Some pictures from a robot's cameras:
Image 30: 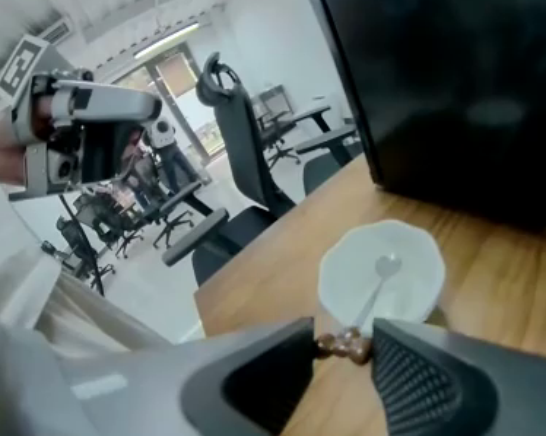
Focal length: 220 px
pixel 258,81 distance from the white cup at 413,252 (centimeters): 482
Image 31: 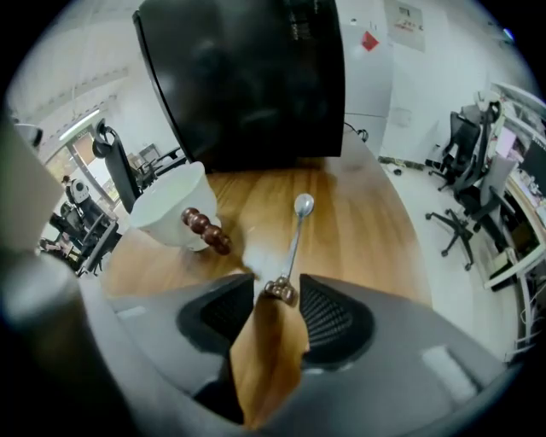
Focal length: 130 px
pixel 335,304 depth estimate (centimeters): 6
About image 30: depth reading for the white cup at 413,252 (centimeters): 16
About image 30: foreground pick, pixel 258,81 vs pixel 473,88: pixel 473,88
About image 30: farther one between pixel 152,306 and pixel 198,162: pixel 198,162
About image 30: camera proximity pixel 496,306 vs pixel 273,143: pixel 496,306
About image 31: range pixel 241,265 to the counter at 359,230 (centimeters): 14
